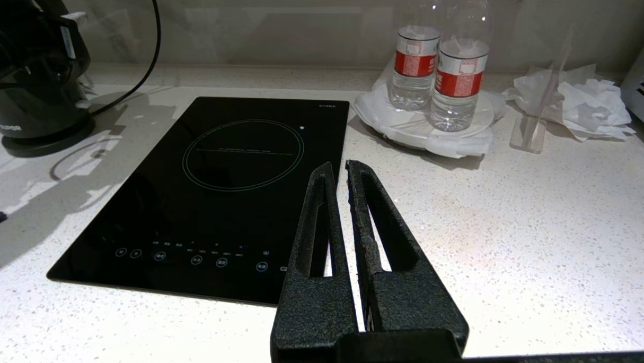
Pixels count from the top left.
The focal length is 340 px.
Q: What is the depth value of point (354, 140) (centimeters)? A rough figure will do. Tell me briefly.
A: Point (354, 140) appears at a camera distance of 54 cm.
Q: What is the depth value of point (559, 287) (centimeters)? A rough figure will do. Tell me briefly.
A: From the lens, point (559, 287) is about 34 cm away.
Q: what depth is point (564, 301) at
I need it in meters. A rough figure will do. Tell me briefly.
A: Looking through the camera, point (564, 301) is about 0.33 m away.
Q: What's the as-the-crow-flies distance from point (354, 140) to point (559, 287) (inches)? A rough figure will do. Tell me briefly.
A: Point (354, 140) and point (559, 287) are 13 in apart.
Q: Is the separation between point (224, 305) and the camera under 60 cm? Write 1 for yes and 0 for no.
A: 1
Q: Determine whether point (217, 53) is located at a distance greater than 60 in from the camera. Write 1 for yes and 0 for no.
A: 0
